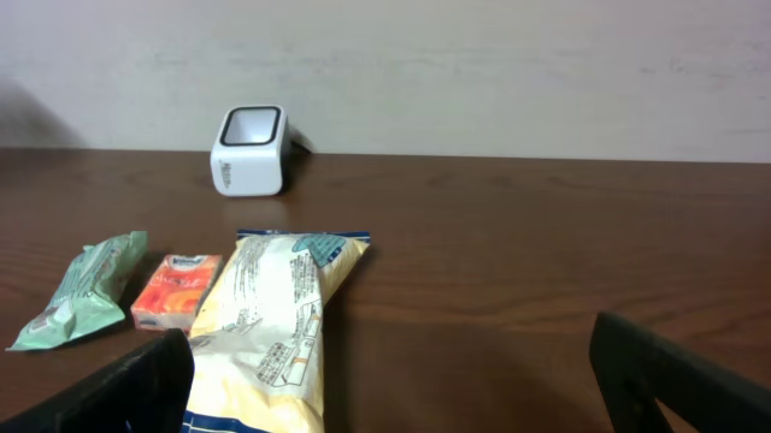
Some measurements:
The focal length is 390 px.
Project the fingertip-to-green packet at 81,310 vector onto the approach axis: how long is it in millimetres?
=> about 165 mm
If we only count the gripper's forward direction, how far is the orange packet at 164,308 from the fingertips in millimetres?
=> about 168 mm
Does the orange packet at 164,308 appear on the left or right relative to the tool tip?
=> left
Relative to my gripper, is the green packet at 81,310 on the left or the right?
=> left
